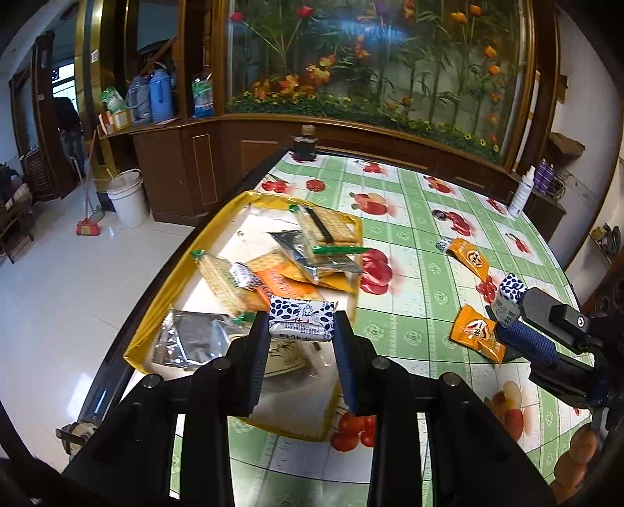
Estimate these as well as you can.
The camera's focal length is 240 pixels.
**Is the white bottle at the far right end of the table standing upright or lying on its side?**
Standing upright

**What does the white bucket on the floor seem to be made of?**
Plastic

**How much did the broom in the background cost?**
The photo can't show what the broom cost.

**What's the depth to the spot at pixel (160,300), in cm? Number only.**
21.0

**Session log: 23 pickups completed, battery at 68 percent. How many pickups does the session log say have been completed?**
The log says 23 pickups have been completed.

